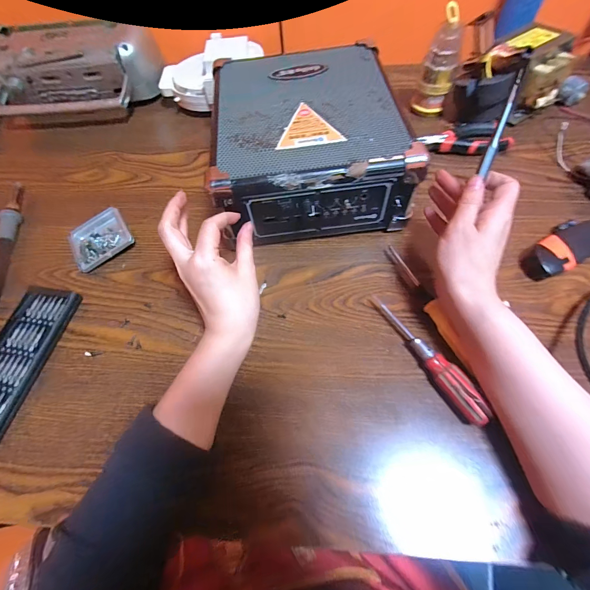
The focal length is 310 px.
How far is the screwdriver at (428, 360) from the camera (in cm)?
28.6
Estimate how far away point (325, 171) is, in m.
0.319
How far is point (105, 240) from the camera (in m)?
0.382
